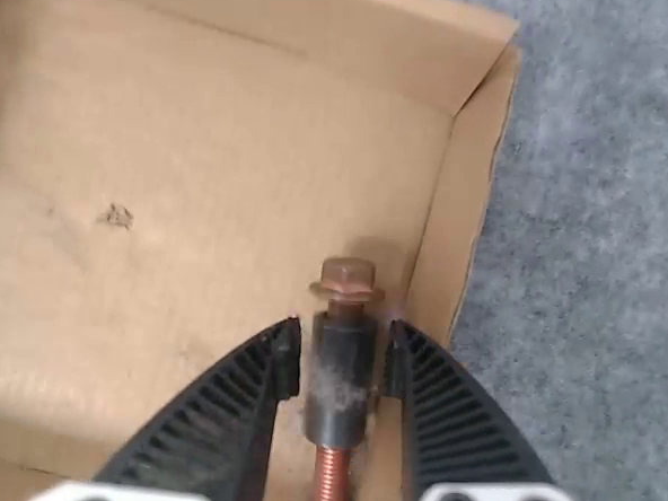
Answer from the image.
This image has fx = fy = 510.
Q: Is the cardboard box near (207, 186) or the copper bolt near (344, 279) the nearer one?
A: The copper bolt.
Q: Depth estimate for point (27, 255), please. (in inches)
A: Roughly 7.1 in.
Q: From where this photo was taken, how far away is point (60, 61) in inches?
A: Roughly 7.2 in.
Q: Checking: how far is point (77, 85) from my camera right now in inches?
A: Roughly 7.2 in.
